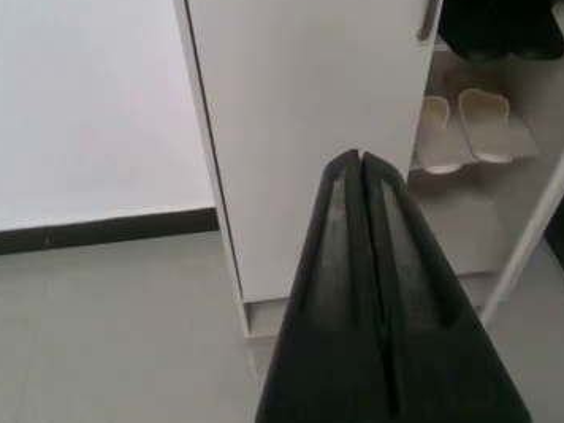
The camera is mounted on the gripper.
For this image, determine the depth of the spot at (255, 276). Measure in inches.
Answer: 37 inches.
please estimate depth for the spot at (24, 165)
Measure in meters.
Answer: 1.09 meters.
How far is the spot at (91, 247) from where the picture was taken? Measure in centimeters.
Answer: 129 centimeters.
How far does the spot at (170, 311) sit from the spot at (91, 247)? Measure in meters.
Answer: 0.27 meters.
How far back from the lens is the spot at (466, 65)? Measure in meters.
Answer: 1.00 meters.
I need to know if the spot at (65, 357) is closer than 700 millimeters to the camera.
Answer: No.
